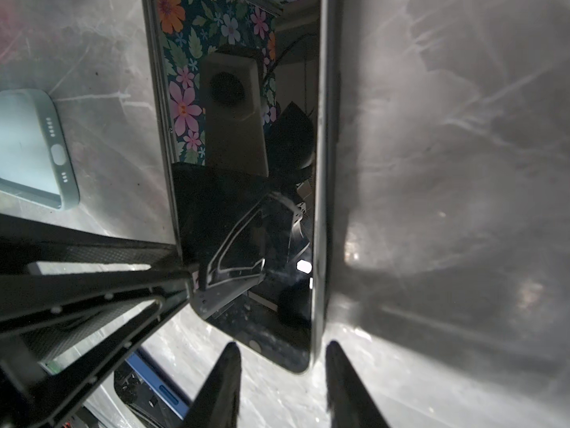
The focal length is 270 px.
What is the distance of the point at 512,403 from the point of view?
0.086 metres

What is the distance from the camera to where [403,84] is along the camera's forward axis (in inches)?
2.83

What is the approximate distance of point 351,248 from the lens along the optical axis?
9.5cm

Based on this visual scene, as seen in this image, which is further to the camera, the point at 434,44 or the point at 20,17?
the point at 20,17

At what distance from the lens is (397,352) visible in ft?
0.328

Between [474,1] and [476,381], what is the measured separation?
10.3 cm

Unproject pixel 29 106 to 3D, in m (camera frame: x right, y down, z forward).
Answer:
(-0.163, -0.064, 0.162)

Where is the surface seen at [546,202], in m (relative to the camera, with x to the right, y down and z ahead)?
(0.064, -0.003, 0.066)

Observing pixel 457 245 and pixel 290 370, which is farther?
pixel 290 370

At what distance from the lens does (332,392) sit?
7.9cm

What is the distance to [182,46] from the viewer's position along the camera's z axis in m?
0.087

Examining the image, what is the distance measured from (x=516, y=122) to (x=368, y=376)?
9.6 centimetres

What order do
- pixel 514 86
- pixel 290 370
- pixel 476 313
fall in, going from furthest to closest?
pixel 290 370 → pixel 476 313 → pixel 514 86

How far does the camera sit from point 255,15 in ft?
0.275

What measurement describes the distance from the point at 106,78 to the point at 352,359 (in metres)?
0.168

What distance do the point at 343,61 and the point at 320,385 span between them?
12.2 cm

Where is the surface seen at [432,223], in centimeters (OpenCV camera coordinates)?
(4.4, 0.2, 8.0)

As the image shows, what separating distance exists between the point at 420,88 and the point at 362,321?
0.253 feet

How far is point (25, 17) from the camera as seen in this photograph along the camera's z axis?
0.146 metres

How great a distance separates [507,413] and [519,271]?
48 millimetres

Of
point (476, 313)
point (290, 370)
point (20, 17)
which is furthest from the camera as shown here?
point (20, 17)

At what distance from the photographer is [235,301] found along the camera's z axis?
0.385 ft

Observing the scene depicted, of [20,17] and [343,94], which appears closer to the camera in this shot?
[343,94]
